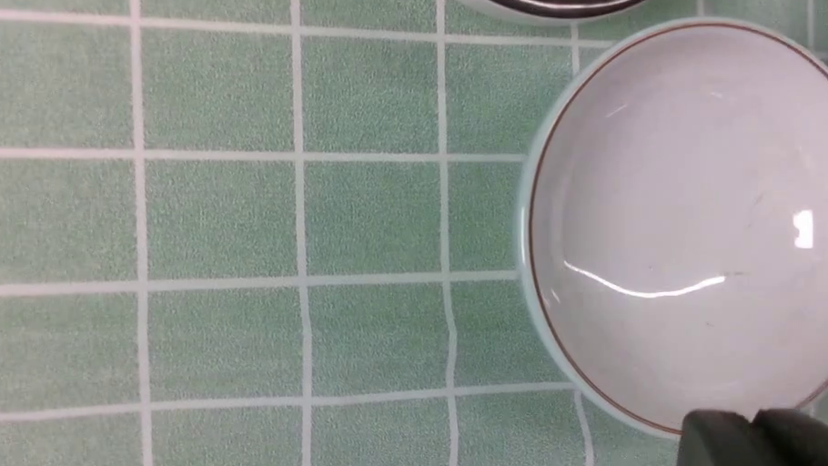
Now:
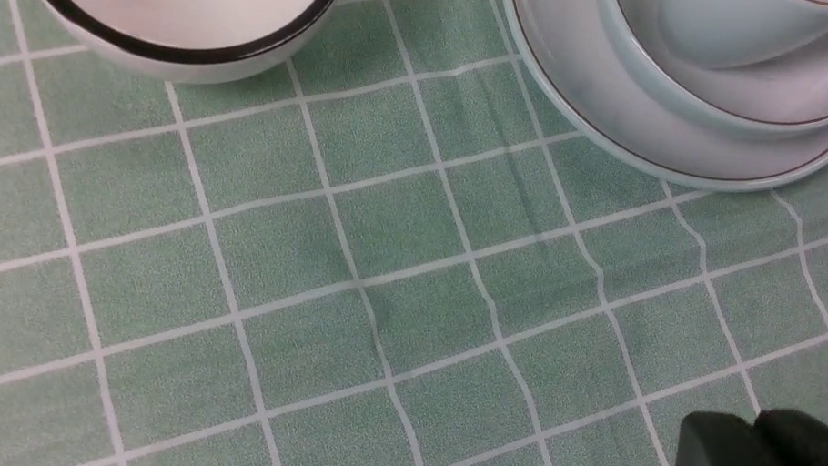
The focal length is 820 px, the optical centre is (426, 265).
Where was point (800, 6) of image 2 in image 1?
out of view
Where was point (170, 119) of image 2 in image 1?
[431, 27]
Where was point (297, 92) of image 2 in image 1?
[573, 32]
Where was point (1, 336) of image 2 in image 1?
[206, 234]
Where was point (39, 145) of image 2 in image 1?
[287, 19]
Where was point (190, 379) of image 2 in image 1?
[385, 331]
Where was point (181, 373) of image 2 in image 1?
[377, 322]
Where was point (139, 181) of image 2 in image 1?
[383, 94]
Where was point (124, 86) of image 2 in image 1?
out of view
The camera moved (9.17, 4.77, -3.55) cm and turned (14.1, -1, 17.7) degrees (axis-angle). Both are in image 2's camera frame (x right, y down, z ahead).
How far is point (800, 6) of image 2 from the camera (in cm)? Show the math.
In image 1: out of view, so can't triangulate
Estimated depth ≈ 28.5 cm
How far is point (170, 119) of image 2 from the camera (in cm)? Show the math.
In image 1: (431, 27)
Lens distortion: small
Corrected for the turn = (431, 27) rotated by (-14.1, 1, -17.7) degrees = (405, 239)
Disparity in x = 405 - 170 = 235 px
Pixels from centre = 405 - 426 = -21 px
Depth = (focal length * move right - pixels from centre * move ahead) / disparity = (820 * 9.17 - (-21) * (-3.55)) / 235 = (7519.4 - 74.55) / 235 = 7444.85 / 235 = 31.7 cm
